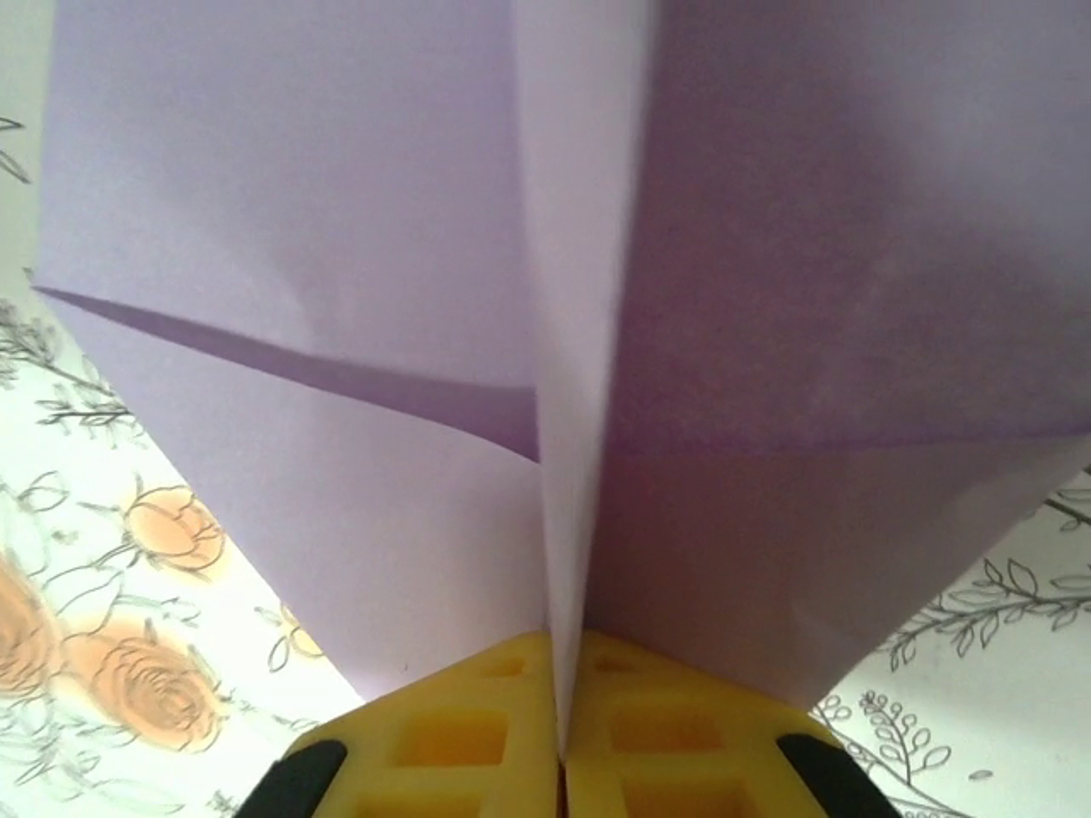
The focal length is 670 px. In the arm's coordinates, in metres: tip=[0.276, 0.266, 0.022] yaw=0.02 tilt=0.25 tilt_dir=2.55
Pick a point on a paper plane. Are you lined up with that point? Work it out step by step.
Paper plane: at (324, 322)
Spot straight below the gripper: (570, 623)
Gap right in the picture: about -0.034 m
Gap up in the picture: about 0.047 m
Picture right, in the arm's axes = (cos(yaw), sin(yaw)) = (cos(0.02), sin(0.02)) = (1.000, 0.020)
Picture up, in the arm's axes = (-sin(yaw), cos(yaw)) = (-0.020, 1.000)
Move = gap right * picture right + gap up * picture up = -0.034 * (1.000, 0.020) + 0.047 * (-0.020, 1.000) = (-0.035, 0.046) m
New position = tip + move = (0.276, 0.266) + (-0.035, 0.046) = (0.241, 0.312) m
Distance to move = sqrt((-0.035)^2 + 0.046^2) = 0.058 m
Lined up (within 0.02 m)? 0.058 >= 0.02, so no
